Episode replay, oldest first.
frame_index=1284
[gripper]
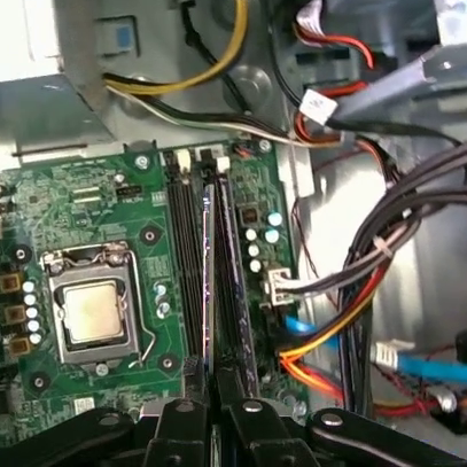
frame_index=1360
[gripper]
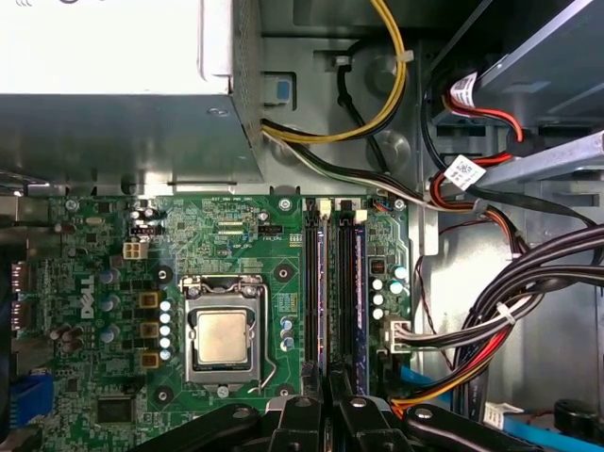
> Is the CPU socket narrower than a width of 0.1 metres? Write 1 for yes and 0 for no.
1
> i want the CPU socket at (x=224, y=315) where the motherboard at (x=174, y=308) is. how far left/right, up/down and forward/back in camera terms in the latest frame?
0.032 metres left / 0.003 metres up / 0.003 metres forward
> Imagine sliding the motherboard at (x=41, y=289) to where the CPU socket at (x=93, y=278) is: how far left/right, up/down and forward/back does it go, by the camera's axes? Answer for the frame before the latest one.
0.030 metres right / 0.007 metres up / 0.002 metres back
